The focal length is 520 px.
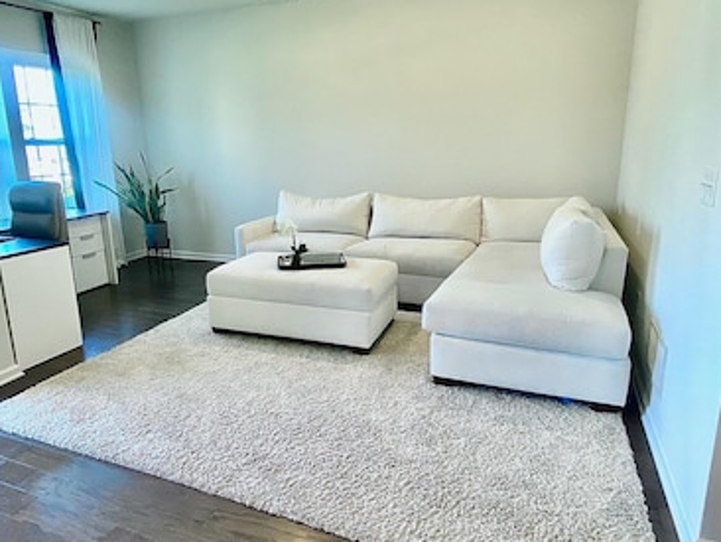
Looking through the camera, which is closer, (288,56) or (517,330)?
(517,330)

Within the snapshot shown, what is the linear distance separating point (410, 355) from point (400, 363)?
140 millimetres

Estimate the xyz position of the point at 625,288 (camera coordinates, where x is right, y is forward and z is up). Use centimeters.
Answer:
(170, 350, -11)

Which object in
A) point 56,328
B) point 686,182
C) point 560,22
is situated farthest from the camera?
point 560,22

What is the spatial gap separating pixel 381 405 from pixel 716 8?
82.9 inches

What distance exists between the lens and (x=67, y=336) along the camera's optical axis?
3325 millimetres

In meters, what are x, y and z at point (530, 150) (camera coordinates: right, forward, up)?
(1.39, 4.41, 1.01)

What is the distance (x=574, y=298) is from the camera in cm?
272

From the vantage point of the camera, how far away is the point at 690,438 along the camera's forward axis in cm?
189

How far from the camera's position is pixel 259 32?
192 inches

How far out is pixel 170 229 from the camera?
5759mm

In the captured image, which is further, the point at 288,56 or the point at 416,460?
the point at 288,56

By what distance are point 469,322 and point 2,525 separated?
2.16 metres

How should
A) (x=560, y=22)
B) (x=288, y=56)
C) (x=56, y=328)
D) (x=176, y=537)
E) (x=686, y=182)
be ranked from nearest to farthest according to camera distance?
(x=176, y=537) < (x=686, y=182) < (x=56, y=328) < (x=560, y=22) < (x=288, y=56)

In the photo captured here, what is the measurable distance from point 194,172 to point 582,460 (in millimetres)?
4642

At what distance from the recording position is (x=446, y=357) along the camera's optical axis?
2802 mm

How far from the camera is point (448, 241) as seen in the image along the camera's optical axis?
14.1ft

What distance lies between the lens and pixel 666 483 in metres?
2.09

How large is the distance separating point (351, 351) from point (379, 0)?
3.11m

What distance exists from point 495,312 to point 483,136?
233 cm

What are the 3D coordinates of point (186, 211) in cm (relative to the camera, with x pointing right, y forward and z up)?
(-198, 564, 67)

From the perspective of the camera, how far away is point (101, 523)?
184 cm

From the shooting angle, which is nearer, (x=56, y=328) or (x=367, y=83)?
(x=56, y=328)
